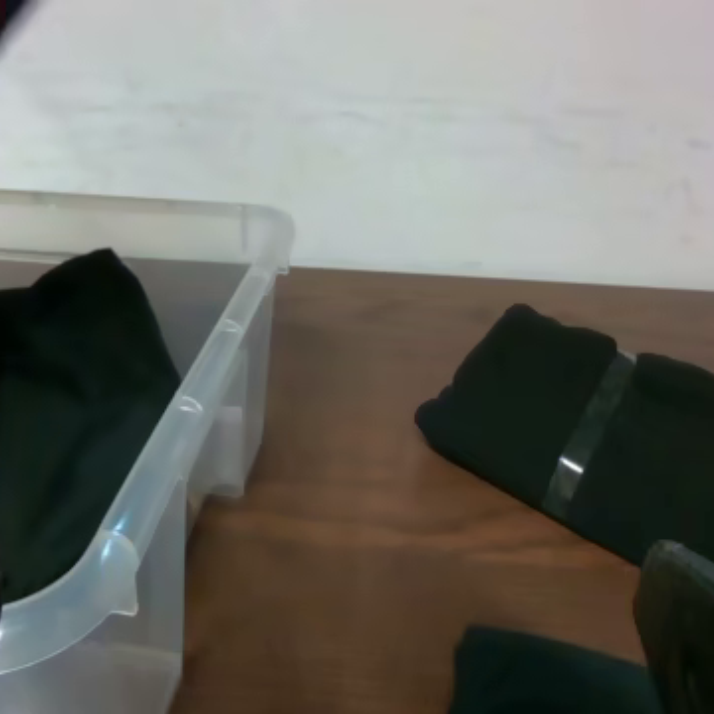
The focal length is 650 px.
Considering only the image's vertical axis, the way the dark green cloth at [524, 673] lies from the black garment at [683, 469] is down.
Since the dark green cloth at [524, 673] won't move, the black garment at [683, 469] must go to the left in the image to meet it.
